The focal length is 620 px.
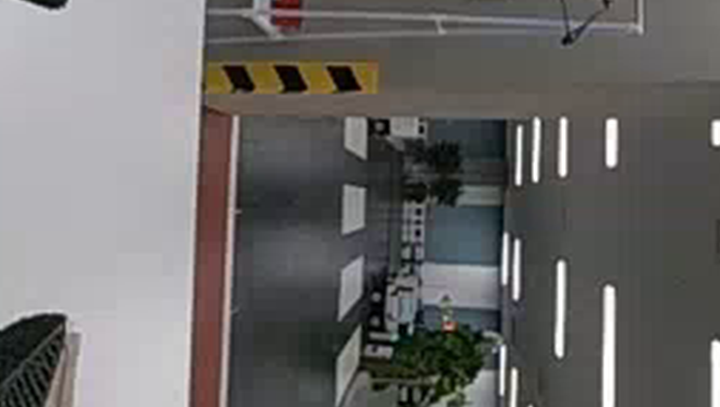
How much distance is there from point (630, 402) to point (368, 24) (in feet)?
15.898

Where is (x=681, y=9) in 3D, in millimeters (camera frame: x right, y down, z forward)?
(1003, -608, 1965)

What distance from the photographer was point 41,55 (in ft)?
1.047

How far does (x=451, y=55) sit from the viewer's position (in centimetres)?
206.4

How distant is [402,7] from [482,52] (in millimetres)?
312

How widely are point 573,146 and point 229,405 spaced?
602.1 cm

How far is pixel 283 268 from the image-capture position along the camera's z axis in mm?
4206

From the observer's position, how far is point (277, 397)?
415.8cm

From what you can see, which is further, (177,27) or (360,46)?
(360,46)

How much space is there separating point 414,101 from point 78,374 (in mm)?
2080

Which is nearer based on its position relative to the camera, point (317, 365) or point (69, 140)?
point (69, 140)

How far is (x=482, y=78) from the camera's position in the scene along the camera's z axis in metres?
2.050

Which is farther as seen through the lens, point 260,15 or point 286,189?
point 286,189

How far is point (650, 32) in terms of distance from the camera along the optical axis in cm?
197.7

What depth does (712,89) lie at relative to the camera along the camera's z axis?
2.062 m

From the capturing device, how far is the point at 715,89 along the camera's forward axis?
2061 mm

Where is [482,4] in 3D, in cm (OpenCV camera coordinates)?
(40.4, -66.5, 204.7)

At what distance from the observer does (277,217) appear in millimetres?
3982

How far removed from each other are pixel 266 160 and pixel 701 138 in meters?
2.865

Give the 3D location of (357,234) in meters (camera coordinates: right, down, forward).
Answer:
(-0.053, 0.385, 7.838)

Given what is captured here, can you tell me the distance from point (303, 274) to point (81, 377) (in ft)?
14.681

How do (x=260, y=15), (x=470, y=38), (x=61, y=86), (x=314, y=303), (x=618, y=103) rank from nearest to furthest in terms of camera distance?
(x=61, y=86) → (x=260, y=15) → (x=470, y=38) → (x=618, y=103) → (x=314, y=303)

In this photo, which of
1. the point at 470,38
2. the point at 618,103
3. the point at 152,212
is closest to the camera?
the point at 152,212
